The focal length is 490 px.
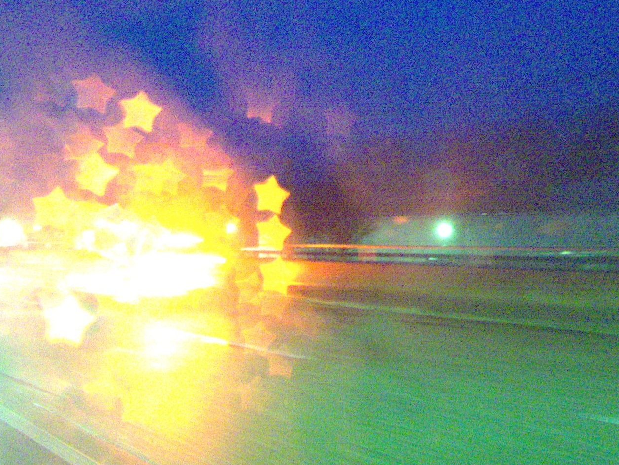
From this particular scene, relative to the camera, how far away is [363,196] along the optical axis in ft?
139

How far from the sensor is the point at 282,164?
27244 millimetres

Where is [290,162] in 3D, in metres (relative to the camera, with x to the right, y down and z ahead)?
(-1.02, -3.70, 26.67)

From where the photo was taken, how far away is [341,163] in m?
42.5

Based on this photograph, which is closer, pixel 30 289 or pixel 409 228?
pixel 30 289

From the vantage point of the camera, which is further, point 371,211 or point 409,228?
point 409,228

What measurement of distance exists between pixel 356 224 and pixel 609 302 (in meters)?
35.6

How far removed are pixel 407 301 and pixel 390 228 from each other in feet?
187

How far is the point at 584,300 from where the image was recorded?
7.06 meters

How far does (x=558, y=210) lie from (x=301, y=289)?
5962 centimetres

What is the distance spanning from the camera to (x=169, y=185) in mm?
67797

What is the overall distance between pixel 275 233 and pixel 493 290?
3995cm

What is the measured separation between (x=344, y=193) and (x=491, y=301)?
33.7 metres

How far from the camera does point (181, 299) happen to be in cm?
896

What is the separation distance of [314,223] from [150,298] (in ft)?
112

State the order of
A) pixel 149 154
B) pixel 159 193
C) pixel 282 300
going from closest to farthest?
pixel 282 300, pixel 149 154, pixel 159 193

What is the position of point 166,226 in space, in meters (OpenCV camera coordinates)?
(-19.22, -0.83, 65.22)

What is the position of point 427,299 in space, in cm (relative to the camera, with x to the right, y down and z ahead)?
(202, 111, 853)

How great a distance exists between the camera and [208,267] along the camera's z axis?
9.26 meters

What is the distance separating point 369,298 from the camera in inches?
360

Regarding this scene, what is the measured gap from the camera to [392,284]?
29.5ft

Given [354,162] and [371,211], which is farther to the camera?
[354,162]

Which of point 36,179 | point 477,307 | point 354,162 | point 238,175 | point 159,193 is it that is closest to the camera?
point 477,307
